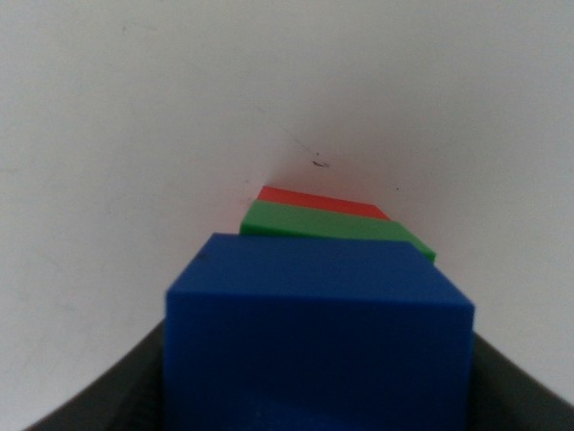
What's the spacing between the jaw tips and the blue cube at pixel (321,323)?
[1] 3 cm
[2] 2 cm
1
